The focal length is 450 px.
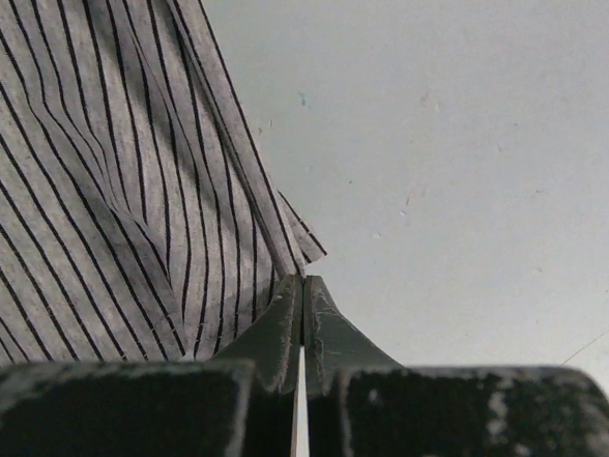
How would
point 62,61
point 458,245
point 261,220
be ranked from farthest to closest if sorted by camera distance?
point 458,245 → point 261,220 → point 62,61

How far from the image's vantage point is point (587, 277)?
0.216 m

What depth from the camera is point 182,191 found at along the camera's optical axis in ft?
0.477

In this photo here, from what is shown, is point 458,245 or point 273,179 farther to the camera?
point 458,245

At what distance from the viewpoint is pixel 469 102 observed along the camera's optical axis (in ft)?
0.558

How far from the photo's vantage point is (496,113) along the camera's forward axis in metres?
0.175

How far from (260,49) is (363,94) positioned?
1.54 inches

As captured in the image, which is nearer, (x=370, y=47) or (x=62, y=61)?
(x=62, y=61)

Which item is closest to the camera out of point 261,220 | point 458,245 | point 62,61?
point 62,61

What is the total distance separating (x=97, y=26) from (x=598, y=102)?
19.3 cm

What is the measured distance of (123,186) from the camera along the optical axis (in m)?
0.138

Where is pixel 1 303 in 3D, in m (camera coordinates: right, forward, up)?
(-0.094, 0.138, -0.023)

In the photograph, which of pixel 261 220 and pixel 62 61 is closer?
pixel 62 61

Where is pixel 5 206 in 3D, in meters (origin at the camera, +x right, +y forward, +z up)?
(-0.089, 0.132, 0.006)

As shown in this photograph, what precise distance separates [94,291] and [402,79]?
5.06 inches

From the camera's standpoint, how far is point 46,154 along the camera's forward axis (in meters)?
0.133

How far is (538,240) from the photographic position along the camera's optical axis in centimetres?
20.0

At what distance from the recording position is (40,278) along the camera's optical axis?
0.140 metres

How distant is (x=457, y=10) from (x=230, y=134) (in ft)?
0.305

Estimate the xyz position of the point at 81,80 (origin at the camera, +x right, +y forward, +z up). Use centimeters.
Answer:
(-6.4, 12.9, 4.3)

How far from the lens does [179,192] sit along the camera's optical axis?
5.70 inches

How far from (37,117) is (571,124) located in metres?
0.199
